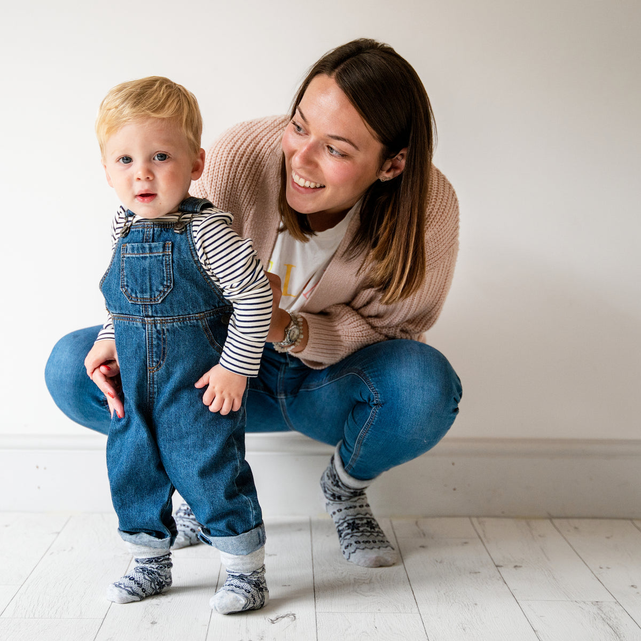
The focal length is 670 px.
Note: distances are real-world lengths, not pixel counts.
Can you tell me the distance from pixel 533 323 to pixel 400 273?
21.4 inches

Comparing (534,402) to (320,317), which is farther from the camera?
(534,402)

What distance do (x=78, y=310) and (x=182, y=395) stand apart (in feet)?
2.23

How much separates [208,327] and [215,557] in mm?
557

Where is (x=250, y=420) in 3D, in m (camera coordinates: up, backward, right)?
(-0.21, -1.44, -0.15)

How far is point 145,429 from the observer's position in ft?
3.57

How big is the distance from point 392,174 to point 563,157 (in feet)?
1.84

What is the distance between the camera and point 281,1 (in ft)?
4.99

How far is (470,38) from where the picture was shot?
154 cm

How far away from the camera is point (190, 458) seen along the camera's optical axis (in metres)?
1.08

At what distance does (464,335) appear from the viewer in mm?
1685

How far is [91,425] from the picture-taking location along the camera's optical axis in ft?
4.56

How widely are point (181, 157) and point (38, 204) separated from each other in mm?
708

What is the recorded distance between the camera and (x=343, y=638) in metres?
1.09

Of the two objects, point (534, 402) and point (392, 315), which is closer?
point (392, 315)

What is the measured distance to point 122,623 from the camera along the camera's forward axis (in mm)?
1118

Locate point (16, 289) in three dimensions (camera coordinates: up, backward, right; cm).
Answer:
(7, -162, -73)

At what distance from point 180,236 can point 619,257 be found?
1105 millimetres

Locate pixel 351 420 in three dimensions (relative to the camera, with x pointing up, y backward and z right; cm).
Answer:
(-20, -135, 6)

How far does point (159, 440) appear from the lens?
1.09 m

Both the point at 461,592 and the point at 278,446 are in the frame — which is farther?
the point at 278,446
